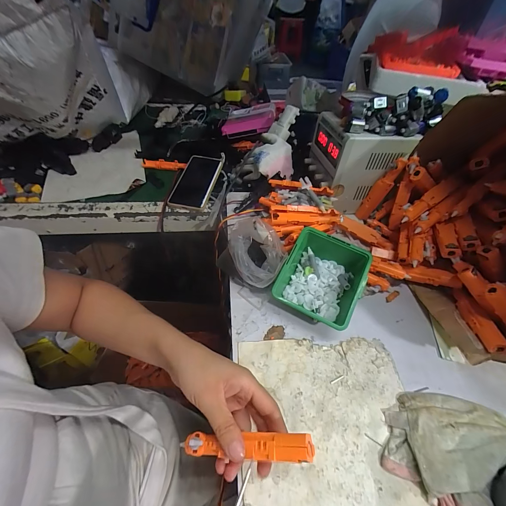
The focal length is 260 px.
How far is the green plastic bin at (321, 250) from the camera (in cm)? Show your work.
Edges: (285, 261), (360, 296)
Real size ≈ 12.5 cm
Size in pixels = √((360 − 285)² + (296 − 261)²) = 83 px
Depth = focal length × real size / size in pixels = 260 × 12.5 / 83 = 39.2 cm
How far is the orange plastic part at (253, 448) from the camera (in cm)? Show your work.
Edges: (183, 444), (314, 448)
Real size ≈ 11.6 cm
Size in pixels = √((314 − 183)² + (448 − 444)²) = 131 px
Depth = focal length × real size / size in pixels = 260 × 11.6 / 131 = 23.0 cm
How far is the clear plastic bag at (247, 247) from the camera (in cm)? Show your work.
Edges: (267, 223), (239, 280)
Real size ≈ 9.6 cm
Size in pixels = √((267 − 239)² + (280 − 223)²) = 64 px
Depth = focal length × real size / size in pixels = 260 × 9.6 / 64 = 39.0 cm
